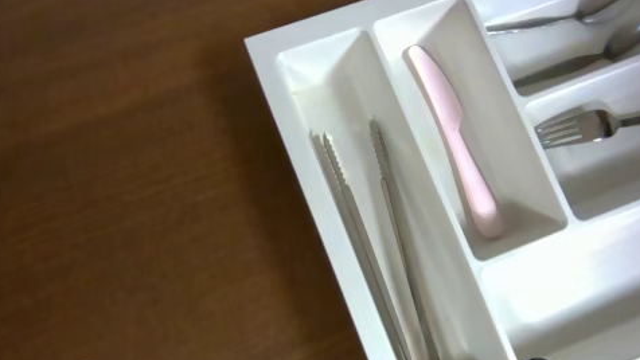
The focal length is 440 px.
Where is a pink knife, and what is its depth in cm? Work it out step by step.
Pixel: (437, 89)
Edges: (420, 47), (496, 236)
Apparent size = √((496 - 420)² + (236 - 47)²) = 204 px
Actual size ≈ 17.3 cm
Depth = focal length × actual size / apparent size = 440 × 17.3 / 204 = 37.3 cm
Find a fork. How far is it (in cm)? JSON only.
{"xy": [589, 126], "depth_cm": 36.3}
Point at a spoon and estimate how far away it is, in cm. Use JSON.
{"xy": [633, 35], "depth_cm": 37.7}
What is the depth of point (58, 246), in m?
0.349
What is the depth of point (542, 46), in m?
0.387
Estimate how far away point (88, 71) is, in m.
0.371
